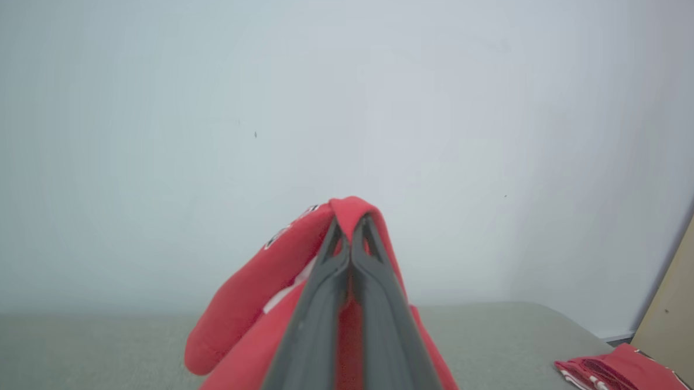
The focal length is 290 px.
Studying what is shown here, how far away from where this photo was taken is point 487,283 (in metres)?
0.725

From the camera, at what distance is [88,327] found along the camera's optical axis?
320 millimetres

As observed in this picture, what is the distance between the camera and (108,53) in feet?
1.332

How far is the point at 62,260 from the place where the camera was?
1.438ft

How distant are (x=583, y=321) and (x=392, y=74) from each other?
1.024 m

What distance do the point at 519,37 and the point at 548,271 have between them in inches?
24.48

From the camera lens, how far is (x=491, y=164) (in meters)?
0.642

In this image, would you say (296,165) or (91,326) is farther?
(296,165)

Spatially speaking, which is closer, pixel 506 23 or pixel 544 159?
pixel 506 23

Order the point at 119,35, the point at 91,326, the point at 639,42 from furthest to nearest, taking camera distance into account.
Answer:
the point at 639,42, the point at 119,35, the point at 91,326

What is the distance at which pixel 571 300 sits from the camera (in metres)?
0.847

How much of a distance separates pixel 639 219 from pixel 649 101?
37.6cm

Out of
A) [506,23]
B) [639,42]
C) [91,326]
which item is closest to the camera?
[91,326]

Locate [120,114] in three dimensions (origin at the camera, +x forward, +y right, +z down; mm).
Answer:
(426, -345, -123)

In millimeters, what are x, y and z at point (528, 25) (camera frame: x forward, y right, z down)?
(573, 368, -344)

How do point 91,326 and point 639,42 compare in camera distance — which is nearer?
point 91,326

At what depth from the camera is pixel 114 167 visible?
436 millimetres

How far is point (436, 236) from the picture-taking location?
2.114 feet

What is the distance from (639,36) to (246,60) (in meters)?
0.918

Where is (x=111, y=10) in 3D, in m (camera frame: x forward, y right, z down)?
(0.396, -0.336, -0.265)

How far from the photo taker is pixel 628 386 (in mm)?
315

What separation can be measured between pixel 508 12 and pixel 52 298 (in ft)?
3.211

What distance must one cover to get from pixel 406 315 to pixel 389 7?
56.2 centimetres
